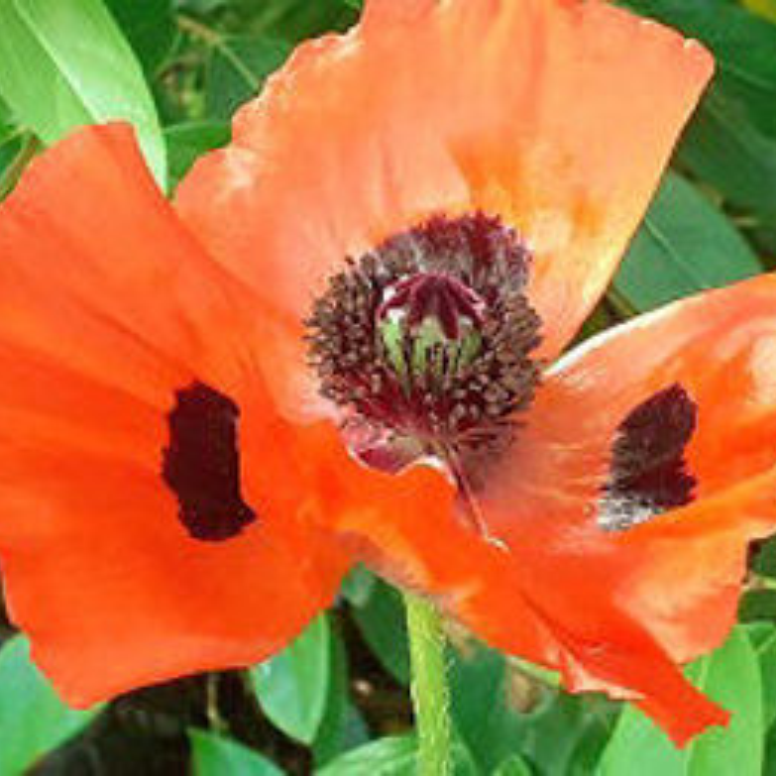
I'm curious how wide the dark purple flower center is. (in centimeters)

I'd say 4.0 cm.

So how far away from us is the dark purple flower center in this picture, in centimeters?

Roughly 68.1 cm.

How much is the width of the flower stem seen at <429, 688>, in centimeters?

roughly 0.6 cm

